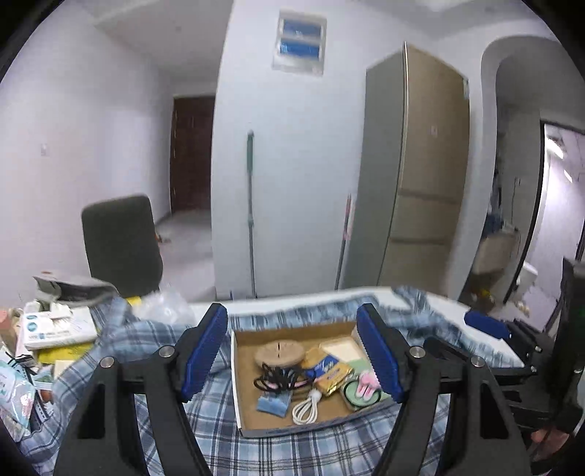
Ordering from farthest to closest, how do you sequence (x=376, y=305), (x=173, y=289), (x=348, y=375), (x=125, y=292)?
(x=125, y=292), (x=376, y=305), (x=173, y=289), (x=348, y=375)

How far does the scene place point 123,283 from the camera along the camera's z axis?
0.833 metres

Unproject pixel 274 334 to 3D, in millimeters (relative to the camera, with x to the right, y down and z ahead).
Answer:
(-31, 152, 372)

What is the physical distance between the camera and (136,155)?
2.179 m

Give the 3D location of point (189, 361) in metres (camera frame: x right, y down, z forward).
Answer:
(-0.042, 0.046, 0.076)

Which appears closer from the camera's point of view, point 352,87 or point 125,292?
point 125,292

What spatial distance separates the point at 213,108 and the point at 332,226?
322.5cm

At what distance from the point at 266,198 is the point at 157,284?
82.0cm

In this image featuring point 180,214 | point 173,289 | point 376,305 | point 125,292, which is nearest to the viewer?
point 173,289

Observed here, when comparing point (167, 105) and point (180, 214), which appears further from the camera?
point (180, 214)

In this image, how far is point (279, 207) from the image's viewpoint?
139.3 cm

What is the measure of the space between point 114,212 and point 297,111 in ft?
3.697

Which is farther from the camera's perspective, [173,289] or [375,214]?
[375,214]

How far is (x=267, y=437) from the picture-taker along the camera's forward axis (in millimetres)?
215

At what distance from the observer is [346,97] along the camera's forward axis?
46.72 inches

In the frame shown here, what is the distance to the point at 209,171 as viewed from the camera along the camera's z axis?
11.673 feet

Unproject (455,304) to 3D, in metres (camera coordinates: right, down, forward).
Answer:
(0.481, 0.169, 0.521)

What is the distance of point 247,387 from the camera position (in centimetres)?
28.8

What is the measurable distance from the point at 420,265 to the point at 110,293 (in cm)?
140.0

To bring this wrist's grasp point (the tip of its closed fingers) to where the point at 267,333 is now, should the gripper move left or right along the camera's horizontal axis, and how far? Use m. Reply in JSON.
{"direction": "left", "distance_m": 0.042}

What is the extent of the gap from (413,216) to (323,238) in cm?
65.0

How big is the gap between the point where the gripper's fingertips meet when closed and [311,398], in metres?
0.225

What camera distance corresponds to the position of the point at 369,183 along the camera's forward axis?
4.171ft

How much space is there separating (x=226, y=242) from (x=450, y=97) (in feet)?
5.399

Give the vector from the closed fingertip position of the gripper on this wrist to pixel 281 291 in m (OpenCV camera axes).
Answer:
(-0.080, 0.289, 1.493)

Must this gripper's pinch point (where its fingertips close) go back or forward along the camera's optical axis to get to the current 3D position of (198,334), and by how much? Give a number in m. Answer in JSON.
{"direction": "back", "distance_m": 0.038}

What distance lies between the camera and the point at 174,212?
374.1 centimetres
